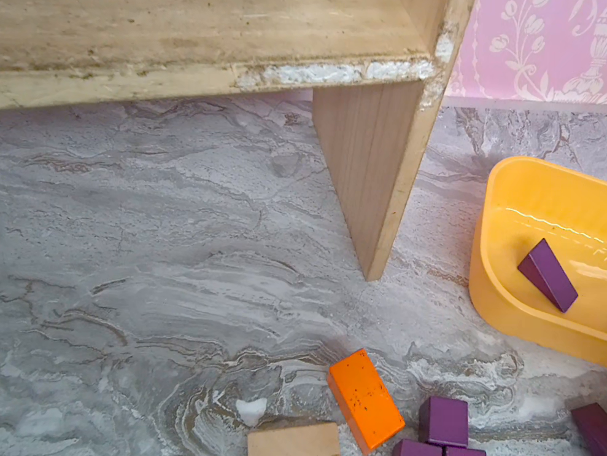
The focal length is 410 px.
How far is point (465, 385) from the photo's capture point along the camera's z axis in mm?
316

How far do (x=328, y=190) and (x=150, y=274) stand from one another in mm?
170

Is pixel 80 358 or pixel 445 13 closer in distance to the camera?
pixel 445 13

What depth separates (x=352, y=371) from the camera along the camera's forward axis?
295 mm

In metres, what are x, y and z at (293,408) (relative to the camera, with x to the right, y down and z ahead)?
(-0.005, 0.124, 0.310)

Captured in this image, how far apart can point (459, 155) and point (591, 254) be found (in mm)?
177

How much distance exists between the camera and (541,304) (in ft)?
1.146

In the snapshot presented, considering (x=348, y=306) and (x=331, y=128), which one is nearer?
(x=348, y=306)

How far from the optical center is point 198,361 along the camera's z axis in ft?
1.088

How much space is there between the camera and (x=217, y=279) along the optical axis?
0.368 m

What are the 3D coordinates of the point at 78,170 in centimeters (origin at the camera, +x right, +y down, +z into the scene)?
(-19.2, -4.7, 42.7)

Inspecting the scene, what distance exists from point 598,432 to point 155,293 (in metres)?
0.363

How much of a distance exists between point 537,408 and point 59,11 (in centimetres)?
37.5

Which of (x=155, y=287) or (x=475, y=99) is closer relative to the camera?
(x=155, y=287)

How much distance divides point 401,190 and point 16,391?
0.284 meters

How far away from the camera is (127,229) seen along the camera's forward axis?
394mm

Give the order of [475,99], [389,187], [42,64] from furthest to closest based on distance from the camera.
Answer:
1. [475,99]
2. [389,187]
3. [42,64]

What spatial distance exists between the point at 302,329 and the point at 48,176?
25.8 centimetres

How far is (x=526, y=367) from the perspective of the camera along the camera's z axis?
322mm

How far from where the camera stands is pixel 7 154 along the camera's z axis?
0.435 m

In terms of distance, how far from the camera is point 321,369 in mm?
326

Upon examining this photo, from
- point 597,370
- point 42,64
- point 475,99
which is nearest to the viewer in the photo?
point 42,64

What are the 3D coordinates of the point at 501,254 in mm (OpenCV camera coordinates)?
(196, 25, 378)
